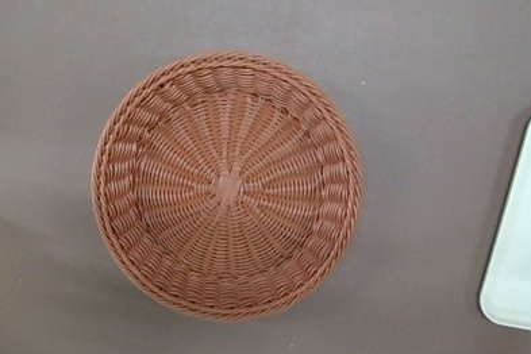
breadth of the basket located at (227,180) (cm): 29.0
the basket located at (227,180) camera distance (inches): 23.9
